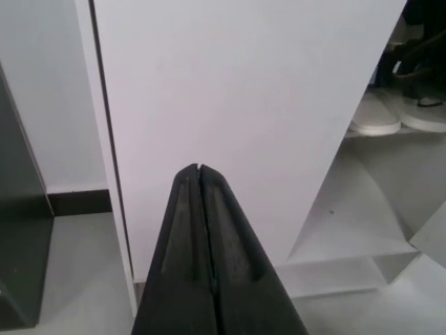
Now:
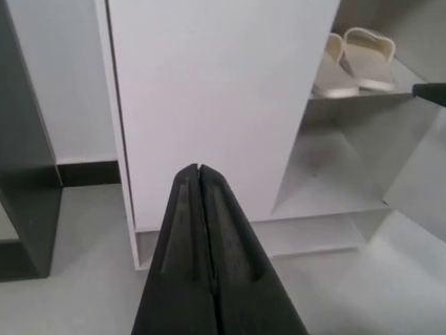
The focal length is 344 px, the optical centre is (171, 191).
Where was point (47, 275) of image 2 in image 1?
[35, 323]
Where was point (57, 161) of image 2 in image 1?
[47, 190]
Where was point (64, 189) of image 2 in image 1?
[56, 219]
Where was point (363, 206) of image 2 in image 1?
[388, 249]
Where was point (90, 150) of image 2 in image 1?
[84, 178]
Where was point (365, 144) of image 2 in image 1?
[389, 178]
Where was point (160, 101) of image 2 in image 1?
[163, 153]
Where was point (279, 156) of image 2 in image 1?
[300, 206]
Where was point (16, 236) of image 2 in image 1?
out of view
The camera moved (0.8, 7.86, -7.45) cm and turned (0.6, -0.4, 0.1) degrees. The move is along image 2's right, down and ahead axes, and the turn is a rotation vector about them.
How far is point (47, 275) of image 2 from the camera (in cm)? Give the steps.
Same point in image 1: (35, 323)
Lens distortion: small
With the camera's turn undone = (35, 323) rotated by (-0.6, 0.4, -0.1) degrees = (37, 327)
Parallax in y = 327 - 275 = 52 px
Pixels from centre = 327 - 191 = 136 px
Depth = (focal length * move down - pixels from centre * move ahead) / parallax = (344 * 7.86 - 136 * (-7.45)) / 52 = (2703.84 - (-1013.2)) / 52 = 3717.04 / 52 = 71.5 cm
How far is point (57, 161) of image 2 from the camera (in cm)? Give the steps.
Same point in image 1: (47, 190)
Lens distortion: small
With the camera's turn undone = (47, 190) rotated by (-0.6, 0.4, -0.1) degrees = (50, 194)
Parallax in y = 194 - 161 = 33 px
Pixels from centre = 194 - 191 = 3 px
Depth = (focal length * move down - pixels from centre * move ahead) / parallax = (344 * 7.86 - 3 * (-7.45)) / 33 = (2703.84 - (-22.35)) / 33 = 2726.19 / 33 = 82.6 cm
